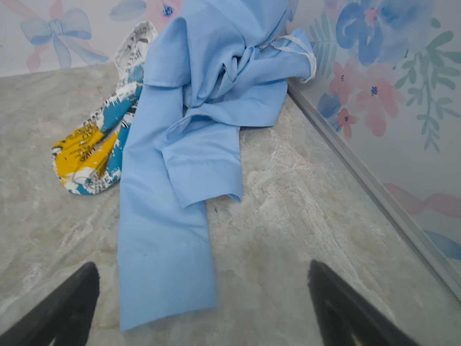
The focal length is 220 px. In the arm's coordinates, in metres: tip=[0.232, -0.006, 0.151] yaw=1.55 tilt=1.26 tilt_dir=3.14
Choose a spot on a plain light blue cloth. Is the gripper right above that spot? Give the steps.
Plain light blue cloth: at (211, 73)
Spot straight below the gripper: (210, 332)
Gap right in the picture ≈ 0.007 m
Gap up in the picture ≈ 0.260 m
Picture right, in the arm's axes = (cos(yaw), sin(yaw)) = (cos(1.55), sin(1.55)) = (0.021, 1.000)
Picture up, in the arm's axes = (-sin(yaw), cos(yaw)) = (-1.000, 0.021)
Move = gap right · picture right + gap up · picture up = 0.007 · (0.021, 1.000) + 0.260 · (-1.000, 0.021) = (-0.260, 0.012) m
New position = tip + move = (0.232, -0.006) + (-0.260, 0.012) = (-0.028, 0.006) m
Length of the move = √((-0.260)² + 0.012²) = 0.260 m
Lined up (within 0.02 m)? 0.260 ≥ 0.02, so no
